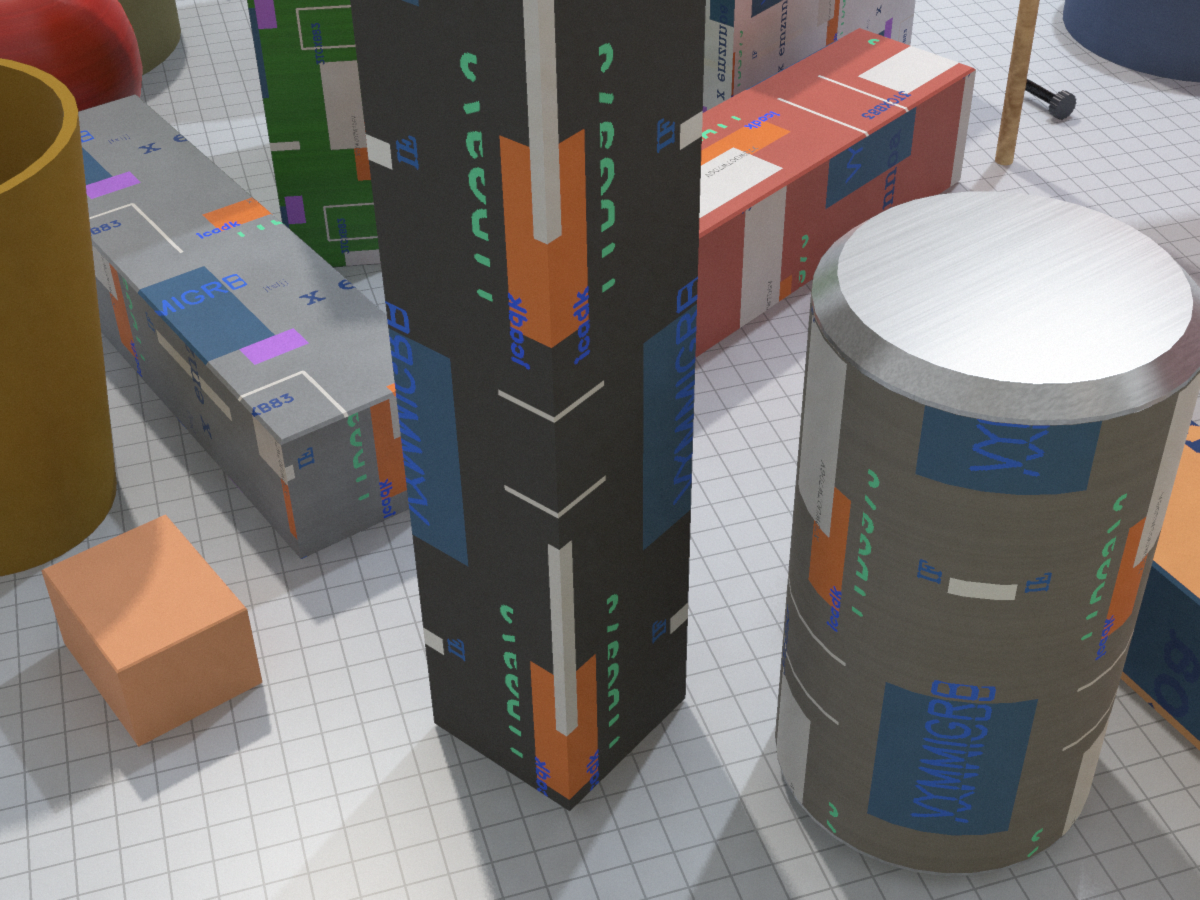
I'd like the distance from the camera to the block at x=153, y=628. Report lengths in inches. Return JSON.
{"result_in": 13.7}
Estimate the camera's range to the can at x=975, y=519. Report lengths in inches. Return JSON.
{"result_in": 10.3}
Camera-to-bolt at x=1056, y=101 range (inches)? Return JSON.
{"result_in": 22.2}
